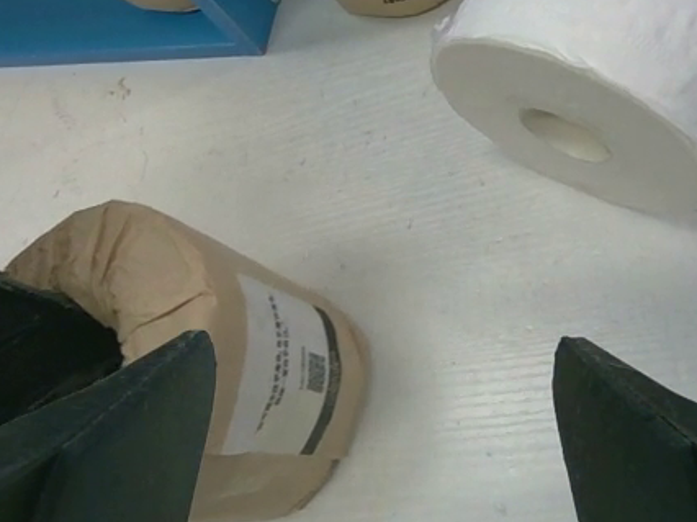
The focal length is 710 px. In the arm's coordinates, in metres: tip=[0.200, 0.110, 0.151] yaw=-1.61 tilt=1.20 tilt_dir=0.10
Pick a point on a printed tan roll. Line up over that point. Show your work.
Printed tan roll: at (157, 280)
Spot straight below the gripper: (522, 415)
Offset right in the image ≈ -0.091 m
Offset up in the image ≈ 0.035 m
Image right, in the arm's axes = (cos(yaw), sin(yaw)) = (cos(-1.61), sin(-1.61)) = (-0.039, -0.999)
Image up, in the arm's axes = (-sin(yaw), cos(yaw)) = (0.999, -0.039)
Move = offset right × image right + offset up × image up = -0.091 × (-0.039, -0.999) + 0.035 × (0.999, -0.039) = (0.039, 0.090) m
New position = tip + move = (0.200, 0.110) + (0.039, 0.090) = (0.239, 0.200) m
Distance to move = √(0.039² + 0.090²) = 0.098 m
Already lined up (within 0.02 m)? 0.098 ≥ 0.02, so no
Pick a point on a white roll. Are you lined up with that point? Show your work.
White roll: at (616, 43)
Spot straight below the gripper: (522, 415)
Offset right in the image ≈ 0.052 m
Offset up in the image ≈ 0.096 m
Image right, in the arm's axes = (cos(yaw), sin(yaw)) = (cos(-1.61), sin(-1.61)) = (-0.039, -0.999)
Image up, in the arm's axes = (-sin(yaw), cos(yaw)) = (0.999, -0.039)
Move = offset right × image right + offset up × image up = 0.052 × (-0.039, -0.999) + 0.096 × (0.999, -0.039) = (0.094, -0.056) m
New position = tip + move = (0.200, 0.110) + (0.094, -0.056) = (0.294, 0.054) m
Distance to move = √(0.094² + (-0.056)²) = 0.109 m
Lined up (within 0.02 m)? 0.109 ≥ 0.02, so no
